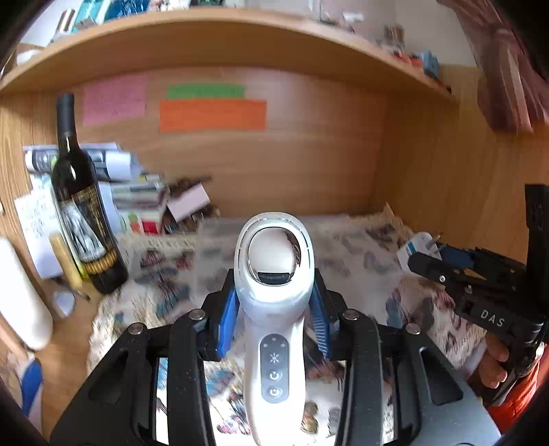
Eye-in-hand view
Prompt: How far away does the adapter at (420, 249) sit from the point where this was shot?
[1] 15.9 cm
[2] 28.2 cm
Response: 1

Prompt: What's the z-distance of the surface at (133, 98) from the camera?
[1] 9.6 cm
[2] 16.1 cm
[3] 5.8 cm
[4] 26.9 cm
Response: 4

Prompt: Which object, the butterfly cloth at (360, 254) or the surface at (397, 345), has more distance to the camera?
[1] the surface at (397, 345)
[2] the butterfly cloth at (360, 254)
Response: 2

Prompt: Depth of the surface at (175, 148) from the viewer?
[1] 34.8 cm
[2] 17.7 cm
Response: 1

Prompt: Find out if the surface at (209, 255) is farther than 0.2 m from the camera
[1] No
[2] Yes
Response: 2

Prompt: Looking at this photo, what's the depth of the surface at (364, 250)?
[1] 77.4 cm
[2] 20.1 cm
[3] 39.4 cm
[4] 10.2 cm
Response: 3

